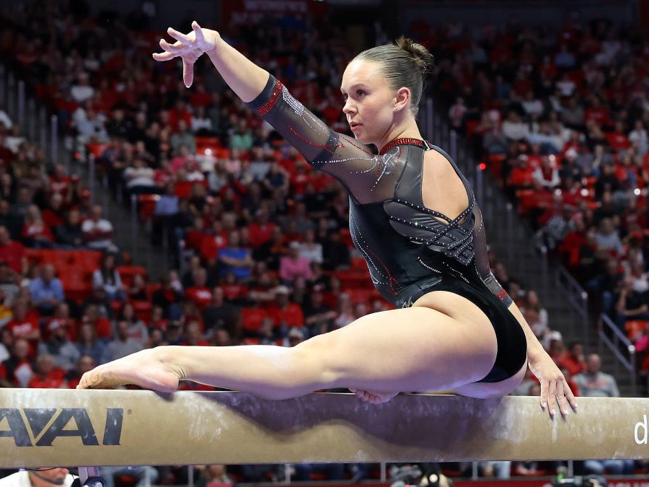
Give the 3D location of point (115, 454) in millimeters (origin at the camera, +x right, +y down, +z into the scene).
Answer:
(-622, 627, 2711)

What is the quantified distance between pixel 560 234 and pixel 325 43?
7013 millimetres

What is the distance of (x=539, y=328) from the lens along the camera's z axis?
11.0 meters

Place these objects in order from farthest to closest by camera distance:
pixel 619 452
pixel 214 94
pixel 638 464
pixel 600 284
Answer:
pixel 214 94 → pixel 600 284 → pixel 638 464 → pixel 619 452

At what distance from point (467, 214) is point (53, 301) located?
23.8 feet

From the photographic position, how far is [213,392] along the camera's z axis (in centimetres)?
286

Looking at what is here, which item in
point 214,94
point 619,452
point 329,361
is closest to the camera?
point 329,361

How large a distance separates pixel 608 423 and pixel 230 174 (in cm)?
953

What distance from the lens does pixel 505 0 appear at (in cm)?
1968

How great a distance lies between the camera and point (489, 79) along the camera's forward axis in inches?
677

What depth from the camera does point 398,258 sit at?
3.10 meters

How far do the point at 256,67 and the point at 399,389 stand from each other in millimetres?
1111

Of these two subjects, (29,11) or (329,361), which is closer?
(329,361)

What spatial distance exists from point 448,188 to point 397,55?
52 centimetres

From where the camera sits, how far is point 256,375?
9.03 ft

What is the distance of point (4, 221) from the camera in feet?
33.6

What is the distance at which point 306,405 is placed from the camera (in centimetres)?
296

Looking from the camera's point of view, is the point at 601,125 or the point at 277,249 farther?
the point at 601,125

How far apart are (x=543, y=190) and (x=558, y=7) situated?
7.55m

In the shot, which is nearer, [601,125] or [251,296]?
[251,296]

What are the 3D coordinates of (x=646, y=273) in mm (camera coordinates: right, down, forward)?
(4256, 400, 12113)

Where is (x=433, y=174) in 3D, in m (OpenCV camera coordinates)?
(0.36, -0.23, 3.07)

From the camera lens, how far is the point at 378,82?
3.18 meters
